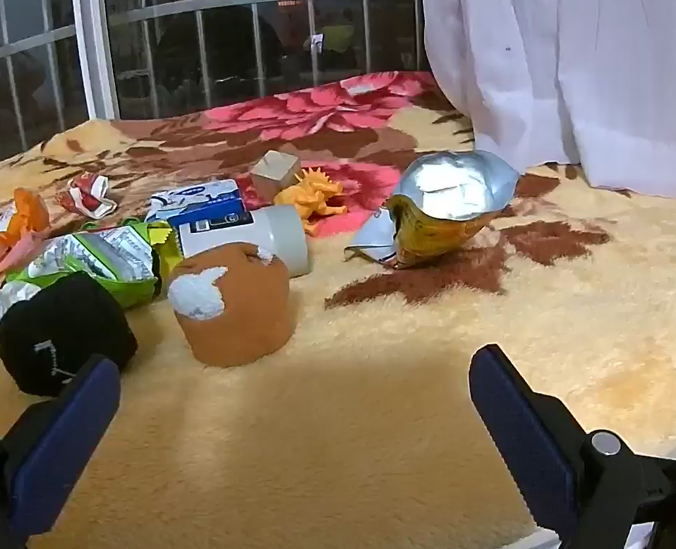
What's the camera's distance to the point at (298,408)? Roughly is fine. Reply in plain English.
The point at (298,408) is at a depth of 16cm.
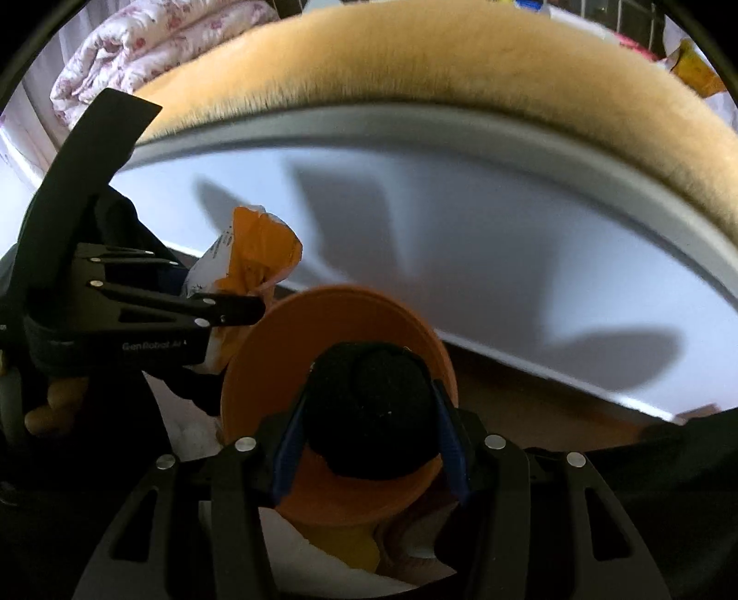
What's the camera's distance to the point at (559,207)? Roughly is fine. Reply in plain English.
The point at (559,207) is at a depth of 15cm.
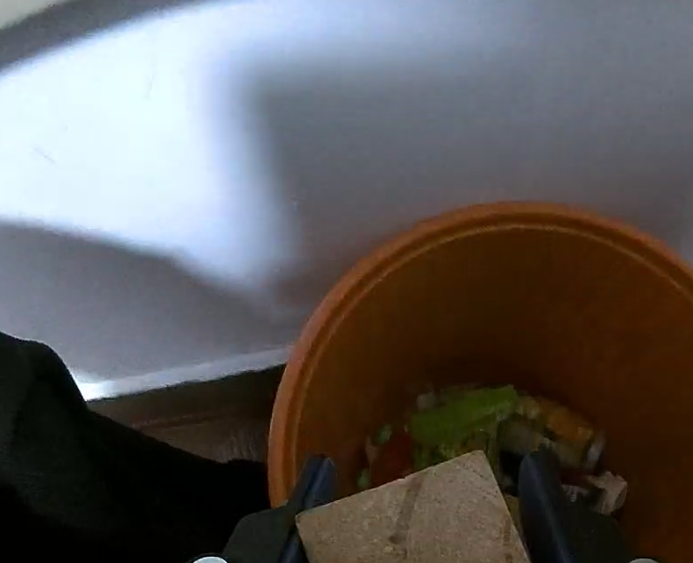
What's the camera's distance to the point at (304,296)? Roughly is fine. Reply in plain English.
The point at (304,296) is at a depth of 32cm.
